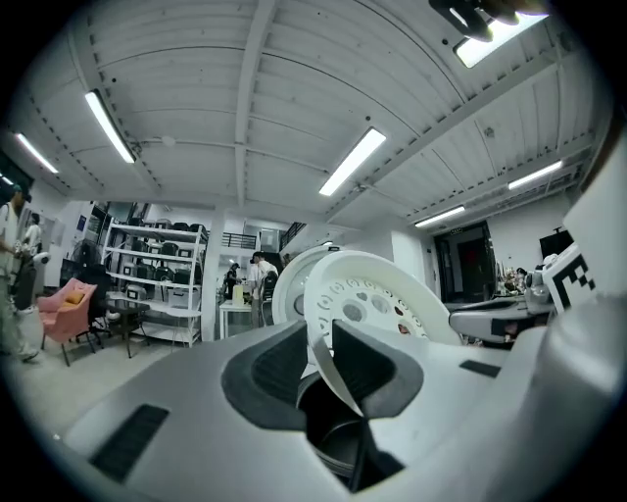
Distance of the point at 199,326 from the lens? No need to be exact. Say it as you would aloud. two hundred three centimetres
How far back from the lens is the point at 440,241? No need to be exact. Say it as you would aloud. four hundred twenty centimetres
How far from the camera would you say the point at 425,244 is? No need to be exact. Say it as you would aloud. three hundred ninety-seven centimetres
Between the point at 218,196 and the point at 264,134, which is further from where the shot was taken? the point at 218,196
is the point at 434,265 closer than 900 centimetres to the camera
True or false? true
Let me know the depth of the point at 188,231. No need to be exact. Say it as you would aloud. one hundred ninety-four centimetres
